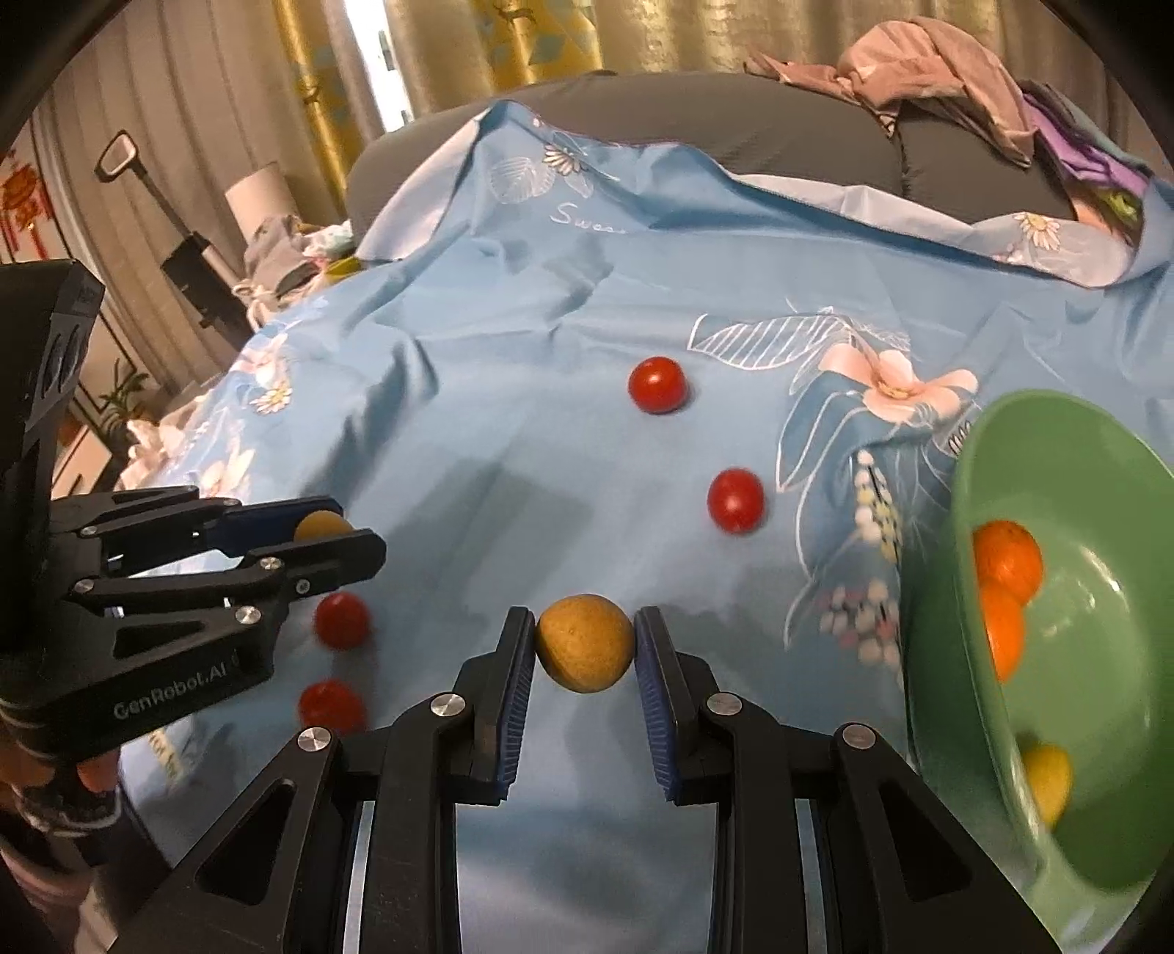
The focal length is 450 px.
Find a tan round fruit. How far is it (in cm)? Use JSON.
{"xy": [585, 641], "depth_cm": 10.7}
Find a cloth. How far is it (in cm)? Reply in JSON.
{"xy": [450, 389], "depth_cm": 29.2}
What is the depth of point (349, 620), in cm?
17.7
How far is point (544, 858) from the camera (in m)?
0.119
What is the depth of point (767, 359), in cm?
23.6
